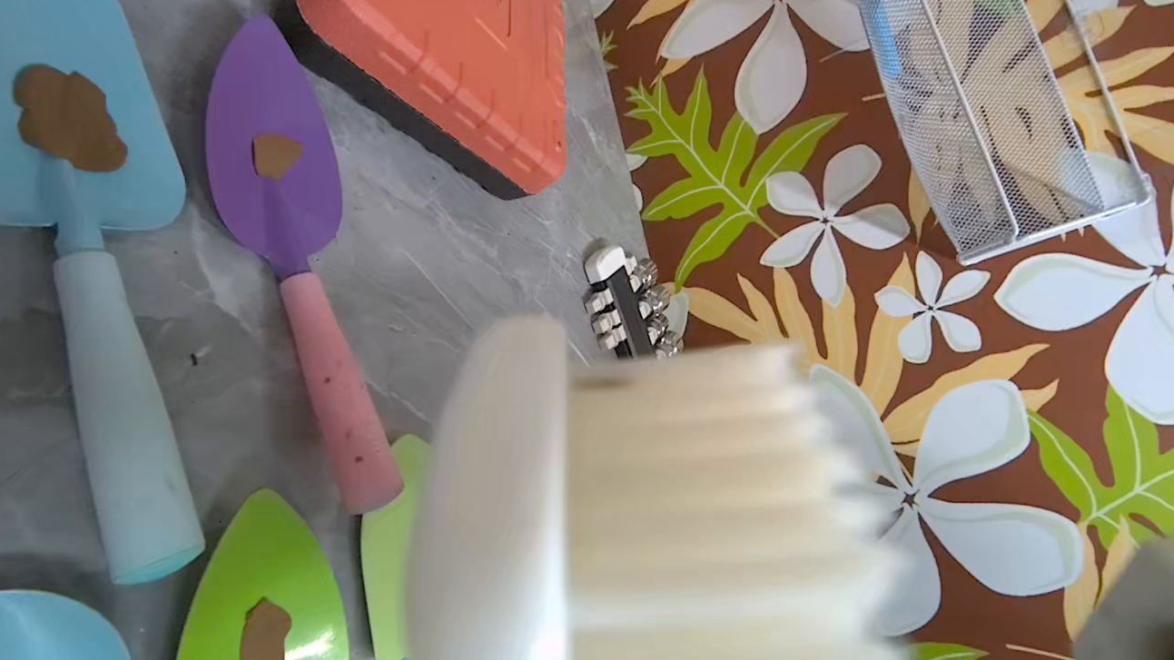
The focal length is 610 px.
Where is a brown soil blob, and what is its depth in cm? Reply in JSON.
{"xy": [67, 128], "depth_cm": 21.5}
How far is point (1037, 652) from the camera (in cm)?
55.8
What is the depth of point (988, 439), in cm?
57.1
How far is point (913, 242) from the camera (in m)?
0.597
